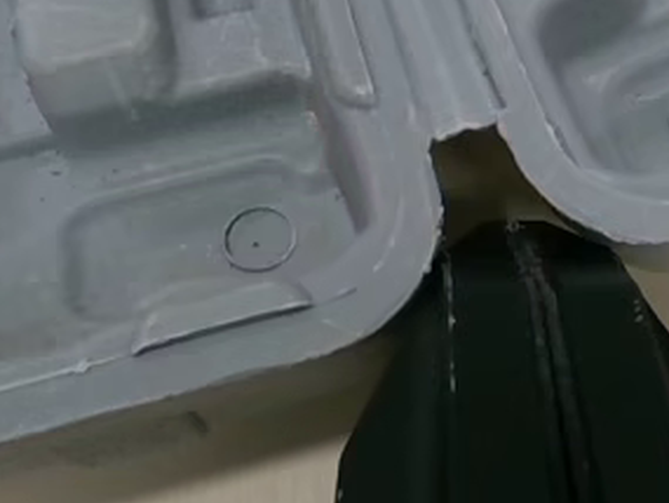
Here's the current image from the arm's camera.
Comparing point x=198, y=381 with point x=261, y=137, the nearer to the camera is point x=198, y=381.
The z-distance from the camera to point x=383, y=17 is ninety-six millimetres.
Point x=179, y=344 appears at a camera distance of eighty-six millimetres.
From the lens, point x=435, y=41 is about ninety-four millimetres away.
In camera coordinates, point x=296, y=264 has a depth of ninety-eight millimetres.
